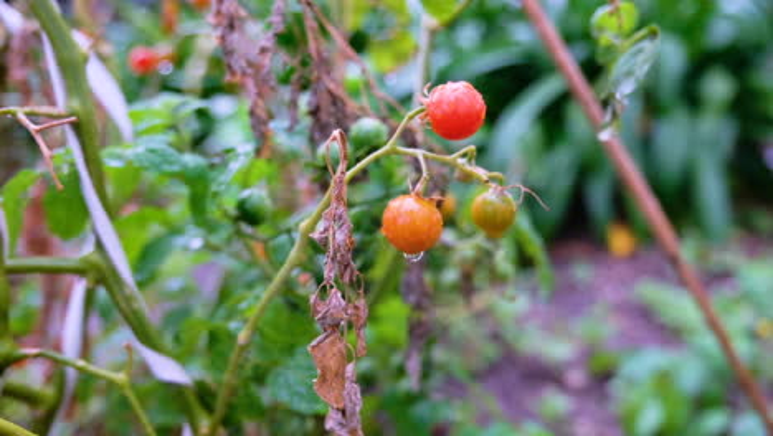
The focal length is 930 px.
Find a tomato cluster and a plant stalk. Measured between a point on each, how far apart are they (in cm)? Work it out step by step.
Tomato cluster: at (430, 215), depth: about 33.9 cm
Plant stalk: at (48, 266), depth: about 42.4 cm
Gap in the image plane: about 17.1 cm
Depth gap = 42.4 - 33.9 = 8.5 cm
Straight-line distance = sqrt(gap in the image plane^2 + depth gap^2) = sqrt(17.1^2 + 8.5^2) = 19.1 cm
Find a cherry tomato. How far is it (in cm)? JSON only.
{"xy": [412, 223], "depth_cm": 33.8}
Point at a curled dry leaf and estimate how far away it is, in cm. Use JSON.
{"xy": [337, 222], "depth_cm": 32.9}
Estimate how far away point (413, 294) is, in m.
0.48
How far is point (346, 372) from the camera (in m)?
0.34
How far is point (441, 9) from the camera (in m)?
0.50
